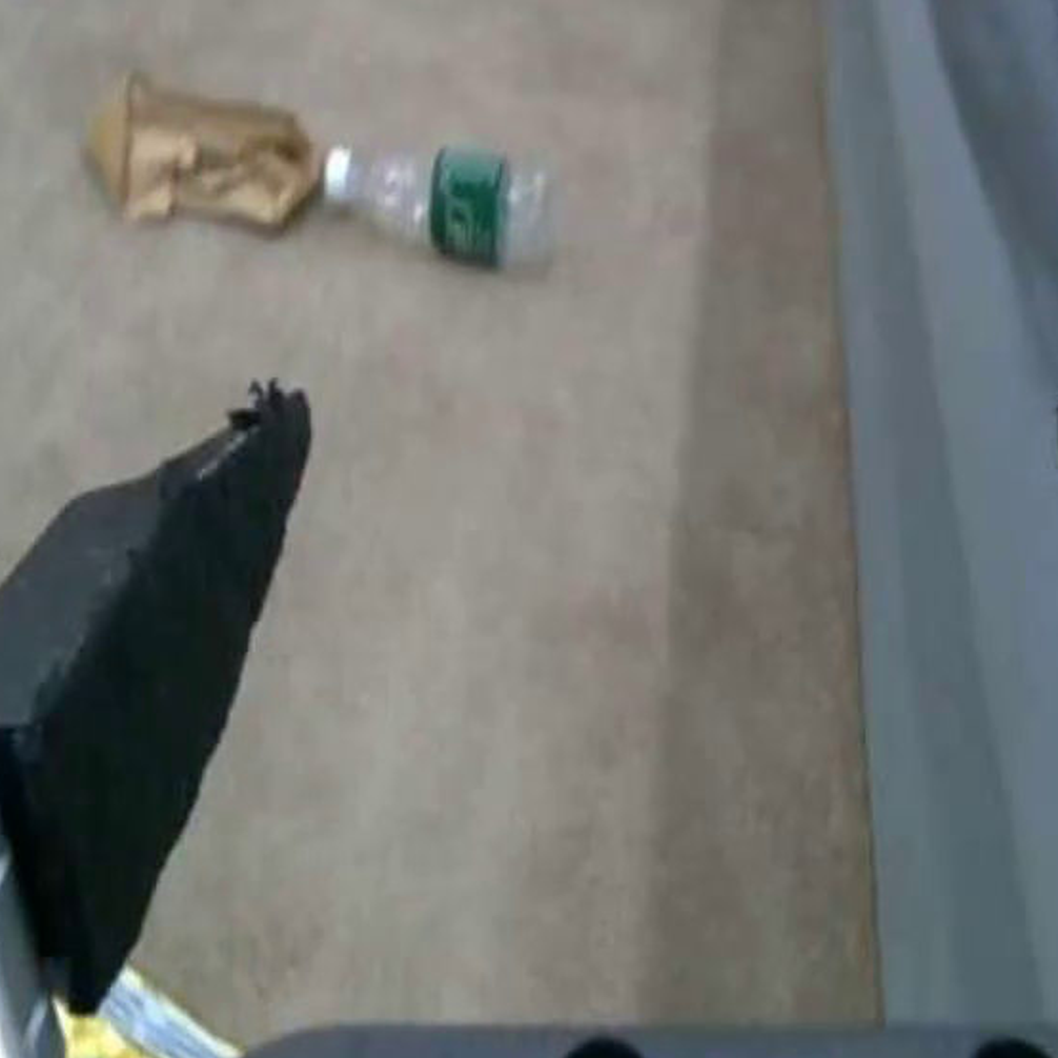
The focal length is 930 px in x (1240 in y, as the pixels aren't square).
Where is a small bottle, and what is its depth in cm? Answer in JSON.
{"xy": [464, 201], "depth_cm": 71.9}
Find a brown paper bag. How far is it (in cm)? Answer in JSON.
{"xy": [164, 149], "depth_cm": 71.6}
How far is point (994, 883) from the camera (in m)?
0.32
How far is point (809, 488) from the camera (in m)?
0.67
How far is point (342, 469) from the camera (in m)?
0.60
